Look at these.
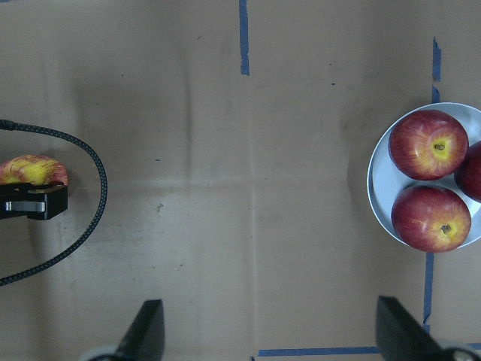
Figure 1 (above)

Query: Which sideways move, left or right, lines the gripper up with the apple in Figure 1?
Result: right
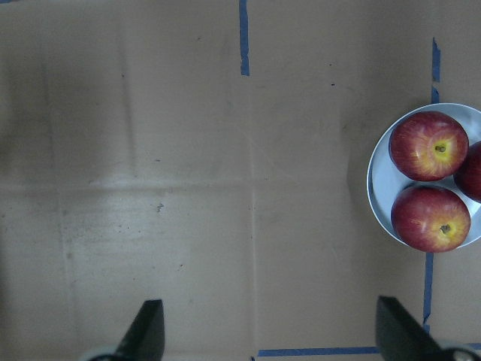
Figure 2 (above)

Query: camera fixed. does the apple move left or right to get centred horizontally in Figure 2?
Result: left
